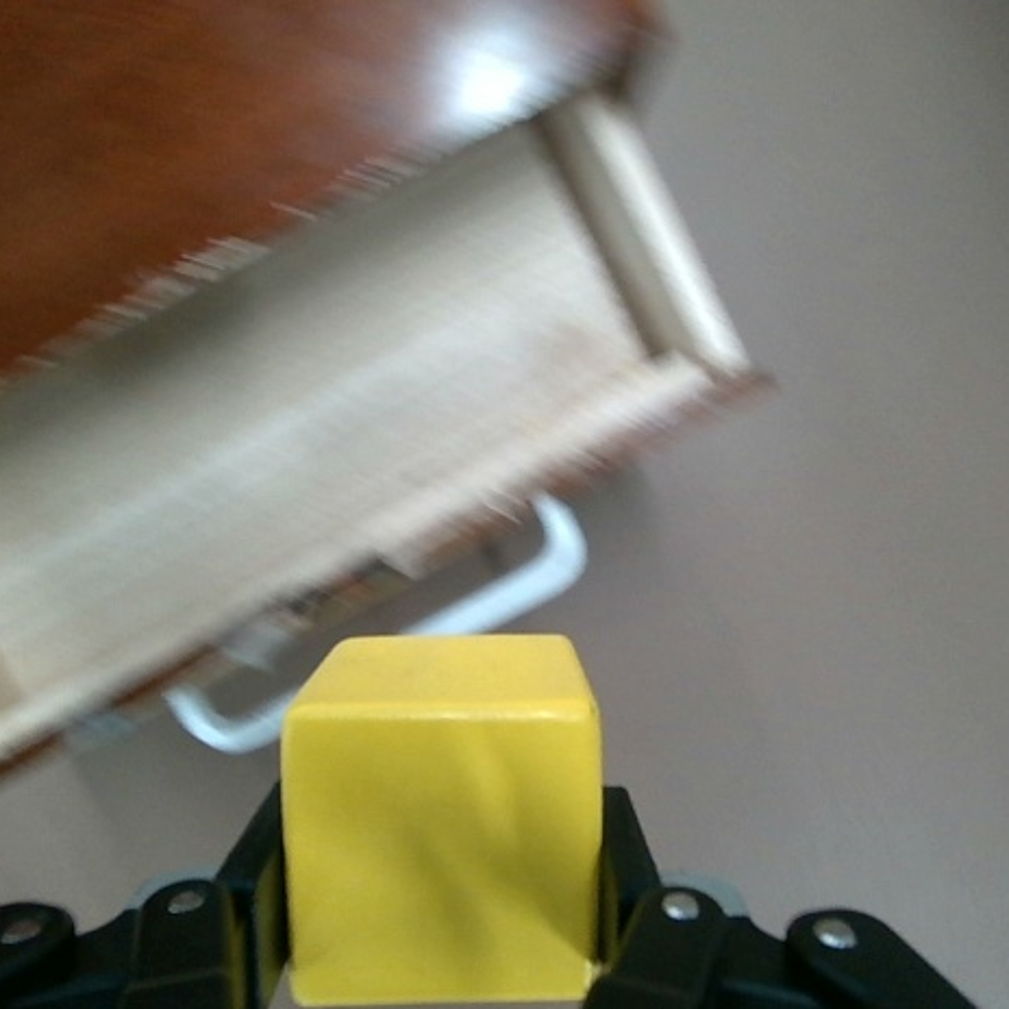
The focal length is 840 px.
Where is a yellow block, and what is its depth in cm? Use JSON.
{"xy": [442, 783], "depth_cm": 12.9}
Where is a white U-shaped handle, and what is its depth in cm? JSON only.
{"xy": [538, 581], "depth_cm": 32.0}
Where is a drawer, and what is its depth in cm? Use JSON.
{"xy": [475, 338], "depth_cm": 33.9}
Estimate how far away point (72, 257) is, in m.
0.25
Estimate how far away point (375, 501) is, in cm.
34.2
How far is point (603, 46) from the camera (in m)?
0.25
